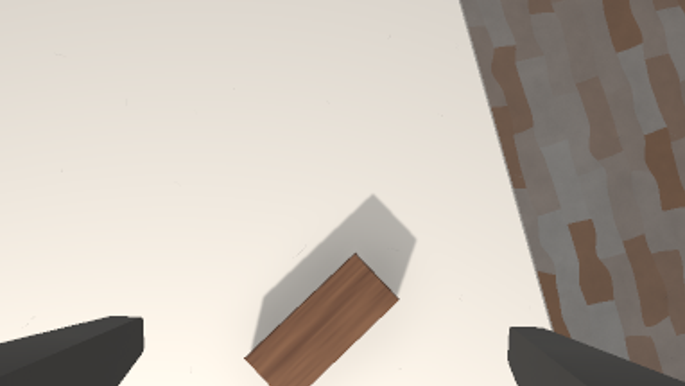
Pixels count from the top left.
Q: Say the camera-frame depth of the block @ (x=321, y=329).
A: 43 centimetres
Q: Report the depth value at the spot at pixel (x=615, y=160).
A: 111 centimetres
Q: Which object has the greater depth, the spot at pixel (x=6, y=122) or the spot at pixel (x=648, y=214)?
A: the spot at pixel (x=648, y=214)
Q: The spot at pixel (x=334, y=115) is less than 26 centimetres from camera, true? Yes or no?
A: no
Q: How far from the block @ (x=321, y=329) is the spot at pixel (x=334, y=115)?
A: 15 centimetres
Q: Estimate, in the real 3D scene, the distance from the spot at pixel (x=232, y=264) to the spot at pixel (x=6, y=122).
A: 19 centimetres
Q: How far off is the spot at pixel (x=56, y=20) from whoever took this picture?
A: 49 centimetres
